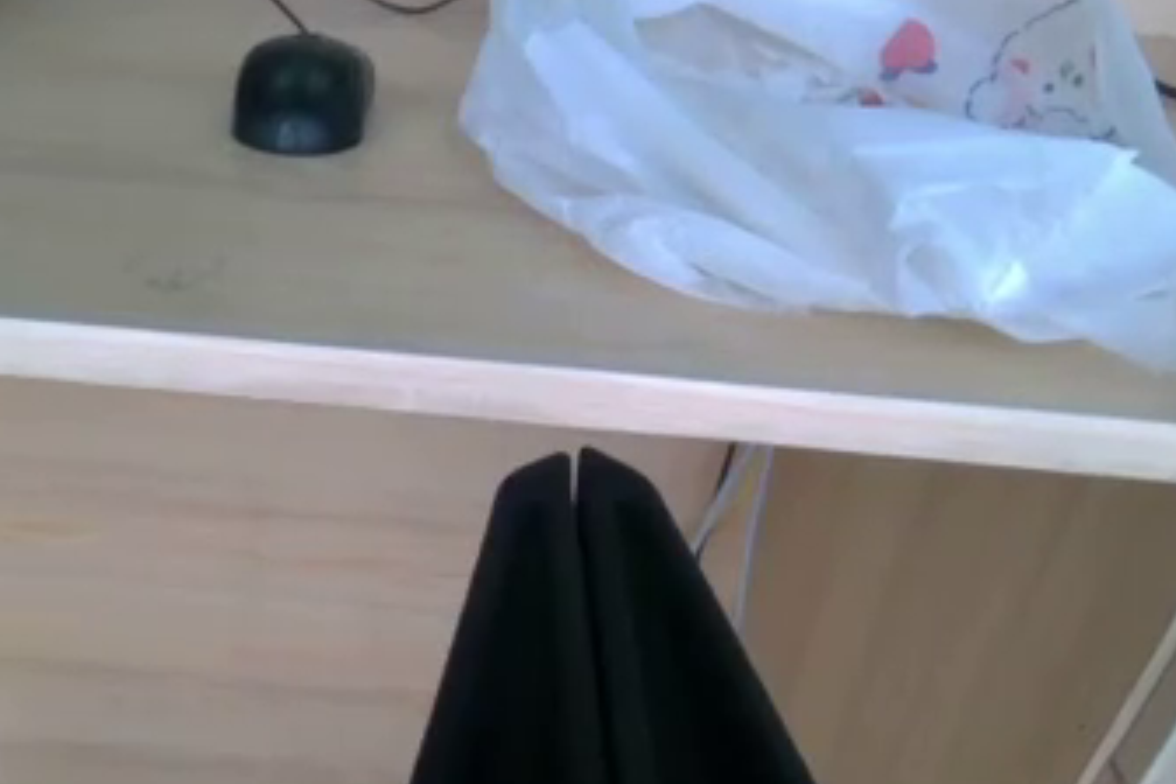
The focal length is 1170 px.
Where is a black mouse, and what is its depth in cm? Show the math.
Pixel: (302, 78)
Edge pixels: (236, 86), (368, 103)
Size in pixels = √((368 − 236)² + (103 − 86)²) = 133 px
Real size ≈ 4.9 cm
Depth = focal length × real size / size in pixels = 1170 × 4.9 / 133 = 43.1 cm
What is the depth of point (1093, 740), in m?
0.41
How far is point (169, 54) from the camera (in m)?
0.51
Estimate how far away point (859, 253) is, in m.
0.30
